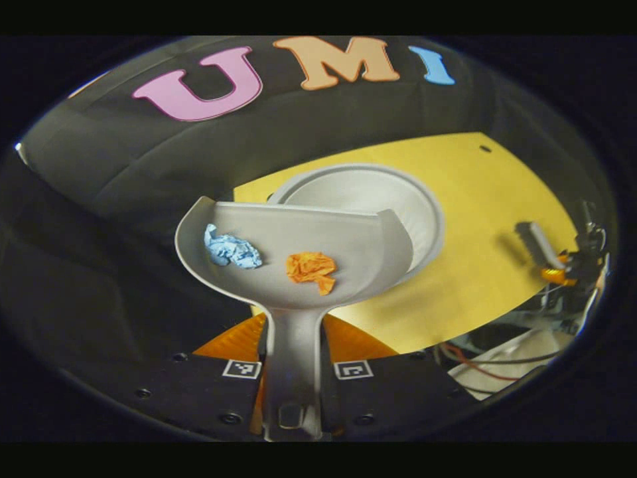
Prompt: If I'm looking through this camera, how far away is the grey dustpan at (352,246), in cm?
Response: 19.7 centimetres

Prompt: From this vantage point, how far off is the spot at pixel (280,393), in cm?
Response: 7.6 centimetres

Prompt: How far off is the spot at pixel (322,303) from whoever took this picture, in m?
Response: 0.159 metres

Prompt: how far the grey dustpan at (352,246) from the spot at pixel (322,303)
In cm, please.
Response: 6.9 centimetres

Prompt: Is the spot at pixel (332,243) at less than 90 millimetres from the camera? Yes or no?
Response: No

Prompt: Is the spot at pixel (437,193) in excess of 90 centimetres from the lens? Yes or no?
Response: No

